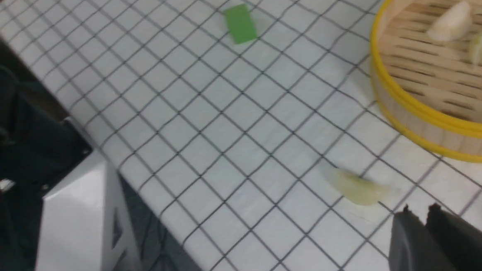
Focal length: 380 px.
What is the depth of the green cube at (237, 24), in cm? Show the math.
Real span: about 3.5 cm
Edge pixels: (228, 28), (252, 20)
Apparent span = sqrt((252 - 228)^2 + (28 - 20)^2) = 25 px
Distance from the camera = focal length * real span / apparent span = 380 * 3.5 / 25 = 53.2 cm
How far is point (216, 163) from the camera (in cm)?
46.5
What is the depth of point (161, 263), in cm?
126.5
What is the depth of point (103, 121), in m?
0.541
